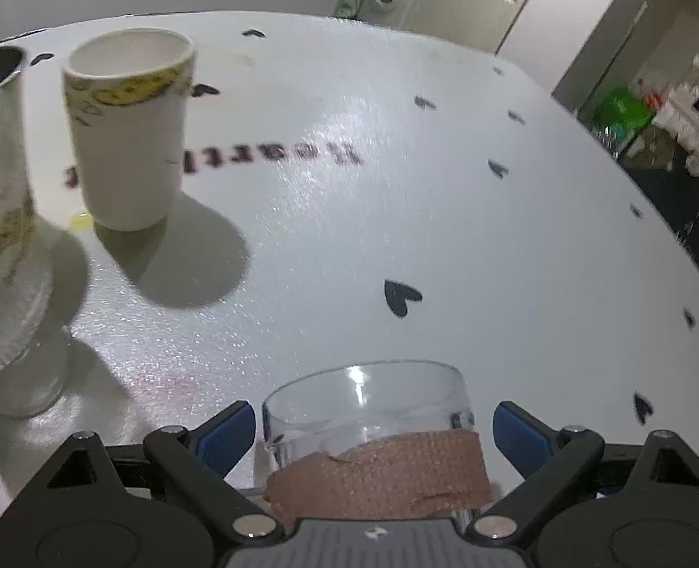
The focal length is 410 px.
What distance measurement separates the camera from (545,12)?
4.563ft

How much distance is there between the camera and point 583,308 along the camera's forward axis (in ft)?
0.908

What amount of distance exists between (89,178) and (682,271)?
601 millimetres

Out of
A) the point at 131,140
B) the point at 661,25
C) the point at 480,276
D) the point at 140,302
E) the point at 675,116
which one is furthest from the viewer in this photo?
the point at 661,25

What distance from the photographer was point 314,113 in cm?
32.5

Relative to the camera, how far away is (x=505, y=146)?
0.401 metres

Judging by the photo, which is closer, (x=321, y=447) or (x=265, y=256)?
(x=321, y=447)

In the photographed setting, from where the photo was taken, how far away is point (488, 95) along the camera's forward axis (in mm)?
489

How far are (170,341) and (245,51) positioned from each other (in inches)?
13.16

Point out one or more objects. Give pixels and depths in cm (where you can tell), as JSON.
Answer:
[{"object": "clear ribbed glass cup", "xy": [376, 438]}, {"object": "white paper cup", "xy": [127, 132], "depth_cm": 14.7}, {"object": "white table", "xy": [431, 219], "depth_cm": 28.2}]

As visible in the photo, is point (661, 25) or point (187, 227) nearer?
point (187, 227)

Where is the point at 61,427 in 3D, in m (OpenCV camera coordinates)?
(-0.124, 0.058, 0.134)

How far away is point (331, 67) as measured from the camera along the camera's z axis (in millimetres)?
394

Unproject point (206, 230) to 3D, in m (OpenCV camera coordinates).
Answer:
(-0.080, -0.030, 0.219)

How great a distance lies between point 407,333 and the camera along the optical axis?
8.50 inches

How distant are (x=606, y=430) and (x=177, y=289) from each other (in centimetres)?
26.9

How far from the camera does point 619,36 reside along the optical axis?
4.095 ft

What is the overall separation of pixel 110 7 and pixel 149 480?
1151 millimetres
